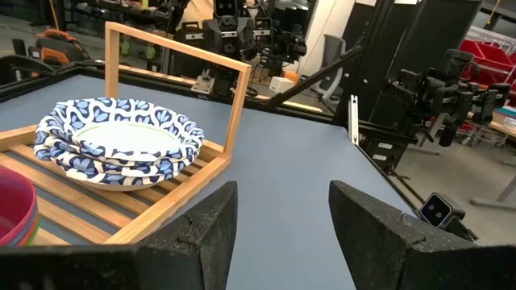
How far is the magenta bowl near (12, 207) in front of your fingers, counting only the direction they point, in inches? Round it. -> Roughly 3 in ahead of the tips.
